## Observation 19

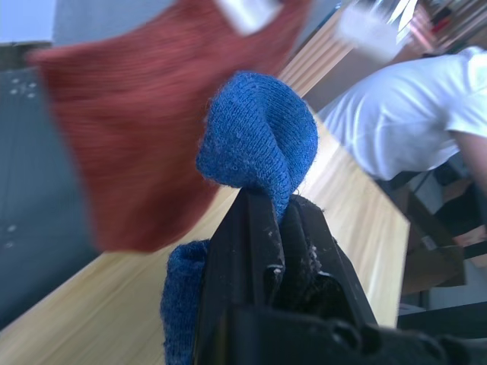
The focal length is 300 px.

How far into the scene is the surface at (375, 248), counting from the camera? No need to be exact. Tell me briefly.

About 391 millimetres from the camera.

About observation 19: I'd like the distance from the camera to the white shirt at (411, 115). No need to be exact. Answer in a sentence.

The camera is 777 millimetres from the white shirt at (411, 115).

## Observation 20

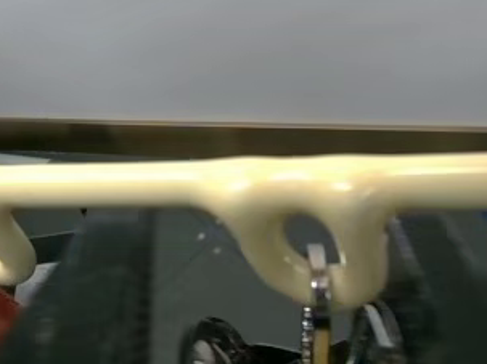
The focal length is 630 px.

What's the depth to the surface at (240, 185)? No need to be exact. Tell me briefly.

About 76 millimetres from the camera.

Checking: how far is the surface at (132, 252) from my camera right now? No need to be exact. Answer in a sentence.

The depth is 74 millimetres.

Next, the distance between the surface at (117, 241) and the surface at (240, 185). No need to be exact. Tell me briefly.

About 16 millimetres, straight-line.

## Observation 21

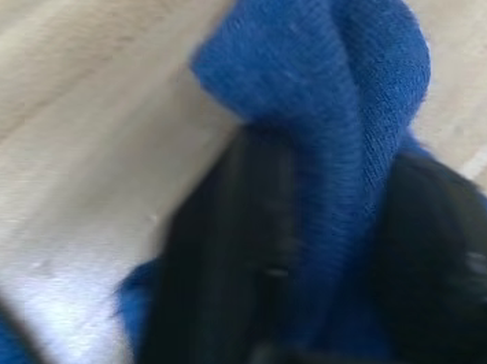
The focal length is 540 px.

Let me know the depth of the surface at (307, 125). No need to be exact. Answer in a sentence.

I'd say 79 millimetres.

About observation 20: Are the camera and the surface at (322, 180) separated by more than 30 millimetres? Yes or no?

yes

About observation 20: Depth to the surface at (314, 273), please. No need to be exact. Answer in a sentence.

That's 80 millimetres.

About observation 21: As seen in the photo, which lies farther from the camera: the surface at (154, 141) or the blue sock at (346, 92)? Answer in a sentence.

I'd go with the surface at (154, 141).

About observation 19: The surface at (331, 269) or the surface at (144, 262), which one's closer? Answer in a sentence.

I'd say the surface at (331, 269).

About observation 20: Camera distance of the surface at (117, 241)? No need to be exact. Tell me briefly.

Somewhere near 75 millimetres.

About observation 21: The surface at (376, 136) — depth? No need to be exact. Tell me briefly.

Looks like 83 millimetres.

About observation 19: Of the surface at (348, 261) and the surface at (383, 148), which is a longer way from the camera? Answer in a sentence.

My answer is the surface at (383, 148).

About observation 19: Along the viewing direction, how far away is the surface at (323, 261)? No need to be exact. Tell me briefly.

Looks like 65 millimetres.

